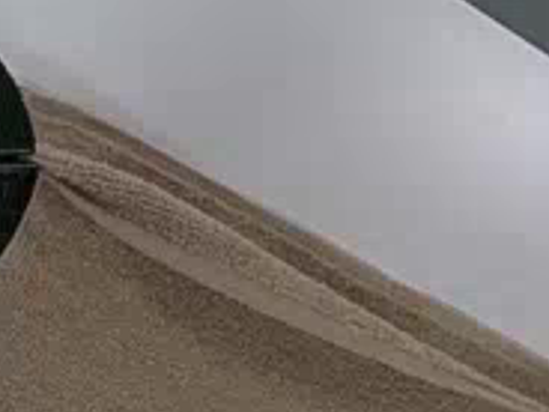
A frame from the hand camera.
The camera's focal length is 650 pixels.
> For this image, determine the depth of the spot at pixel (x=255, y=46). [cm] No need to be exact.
Approximately 29 cm.
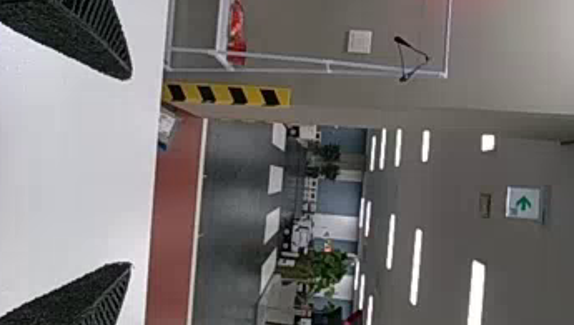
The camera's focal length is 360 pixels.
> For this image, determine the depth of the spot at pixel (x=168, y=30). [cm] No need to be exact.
Approximately 208 cm.
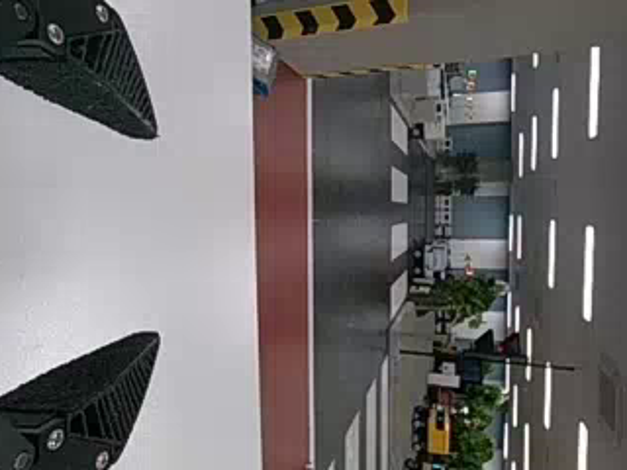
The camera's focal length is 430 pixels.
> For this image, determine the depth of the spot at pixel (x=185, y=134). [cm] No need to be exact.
Approximately 40 cm.
